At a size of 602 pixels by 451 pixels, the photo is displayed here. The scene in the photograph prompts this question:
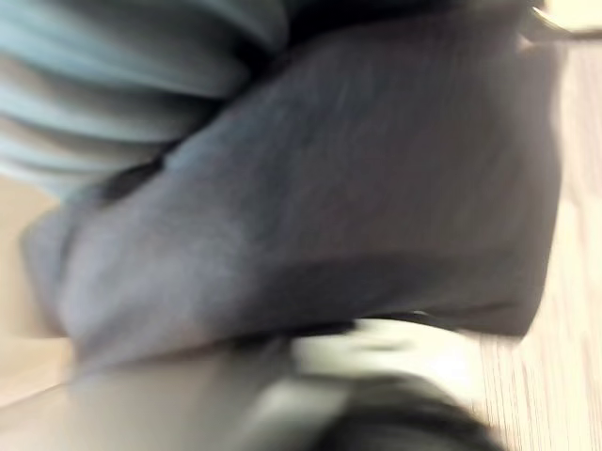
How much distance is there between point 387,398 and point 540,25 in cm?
14.1

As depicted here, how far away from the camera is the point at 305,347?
8.6 centimetres

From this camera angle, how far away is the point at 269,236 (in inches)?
2.92

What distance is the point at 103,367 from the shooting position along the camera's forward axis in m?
0.083

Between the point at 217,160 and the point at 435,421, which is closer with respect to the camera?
the point at 217,160

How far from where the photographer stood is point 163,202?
3.08 inches

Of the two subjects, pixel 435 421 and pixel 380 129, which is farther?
pixel 435 421

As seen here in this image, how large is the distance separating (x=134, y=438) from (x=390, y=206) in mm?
125

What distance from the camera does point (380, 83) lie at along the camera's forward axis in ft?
0.234

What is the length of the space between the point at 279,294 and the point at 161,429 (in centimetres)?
7.8

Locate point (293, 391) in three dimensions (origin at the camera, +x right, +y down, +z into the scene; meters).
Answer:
(0.000, 0.055, 0.100)

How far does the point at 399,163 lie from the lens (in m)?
0.075

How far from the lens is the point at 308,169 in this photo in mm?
75

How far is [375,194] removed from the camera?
0.075 metres

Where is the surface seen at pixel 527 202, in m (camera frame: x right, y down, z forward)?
(0.077, -0.011, 0.093)

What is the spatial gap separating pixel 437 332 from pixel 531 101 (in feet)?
0.272

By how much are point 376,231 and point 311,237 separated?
0.055 feet

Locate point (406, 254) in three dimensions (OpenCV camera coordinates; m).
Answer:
(0.030, 0.005, 0.075)

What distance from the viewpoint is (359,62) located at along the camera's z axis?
0.231ft
